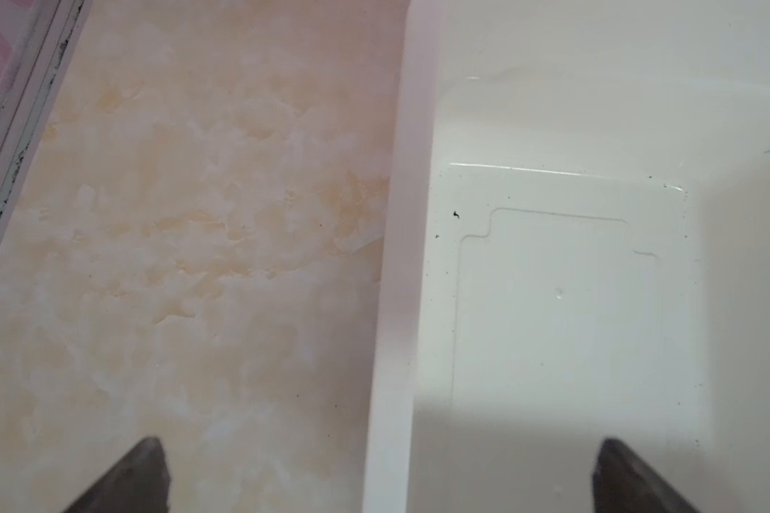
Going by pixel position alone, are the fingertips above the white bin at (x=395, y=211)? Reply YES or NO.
NO.
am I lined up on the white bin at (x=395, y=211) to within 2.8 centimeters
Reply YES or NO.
YES.
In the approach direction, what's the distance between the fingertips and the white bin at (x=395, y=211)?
7.8 centimeters.
